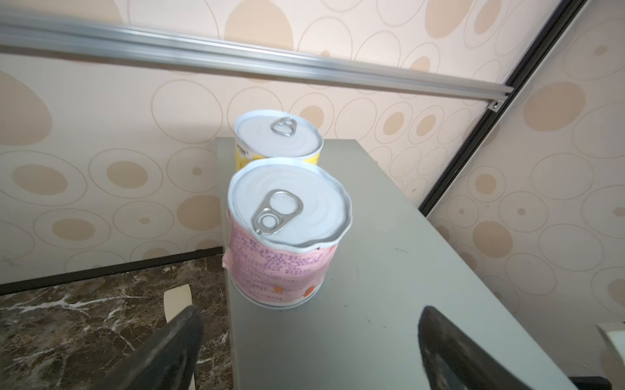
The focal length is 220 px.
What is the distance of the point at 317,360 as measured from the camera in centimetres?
12.9

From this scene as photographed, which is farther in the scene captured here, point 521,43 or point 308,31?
point 521,43

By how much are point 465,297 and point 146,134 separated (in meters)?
0.473

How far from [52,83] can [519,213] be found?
0.984 meters

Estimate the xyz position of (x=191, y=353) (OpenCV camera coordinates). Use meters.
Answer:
(-0.046, 0.058, 0.086)

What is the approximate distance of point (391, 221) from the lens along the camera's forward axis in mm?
229

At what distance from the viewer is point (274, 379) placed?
0.119 m

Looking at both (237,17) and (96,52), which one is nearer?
(96,52)

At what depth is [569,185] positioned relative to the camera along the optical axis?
51.3 centimetres

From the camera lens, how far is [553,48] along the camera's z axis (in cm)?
51.6

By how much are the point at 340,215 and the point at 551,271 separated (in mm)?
744

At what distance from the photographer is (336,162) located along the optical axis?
0.290 meters

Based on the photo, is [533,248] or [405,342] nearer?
[405,342]

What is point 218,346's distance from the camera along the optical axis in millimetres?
414

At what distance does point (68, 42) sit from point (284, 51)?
257mm

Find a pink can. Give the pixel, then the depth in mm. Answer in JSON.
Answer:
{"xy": [287, 232], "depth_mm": 113}

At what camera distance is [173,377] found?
0.078 meters

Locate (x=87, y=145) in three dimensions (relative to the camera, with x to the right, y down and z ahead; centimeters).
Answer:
(-34.9, -7.4, 34.3)
